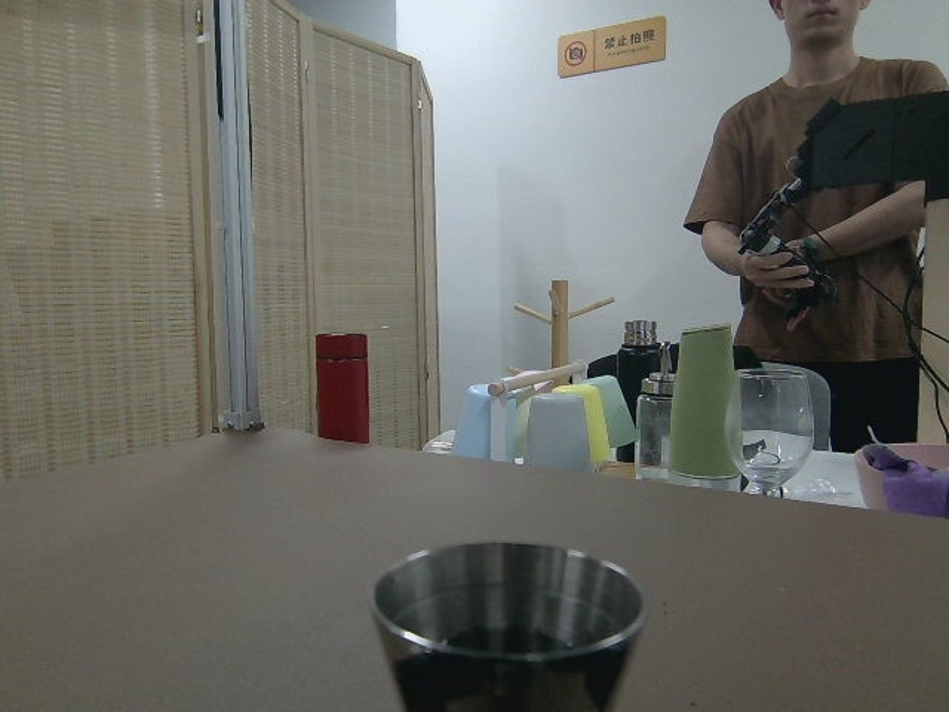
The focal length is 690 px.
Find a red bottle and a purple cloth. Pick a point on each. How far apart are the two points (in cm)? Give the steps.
Red bottle: pixel (341, 352), depth ≈ 81.8 cm
Purple cloth: pixel (914, 488), depth ≈ 60.6 cm
Gap in the image plane ≈ 55.9 cm
Depth gap = 81.8 - 60.6 = 21.2 cm
Total distance = √(gap in the image plane² + depth gap²) = √(55.9² + 21.2²) = 59.8 cm
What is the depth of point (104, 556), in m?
0.447
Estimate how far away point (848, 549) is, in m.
0.441
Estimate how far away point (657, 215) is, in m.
2.490
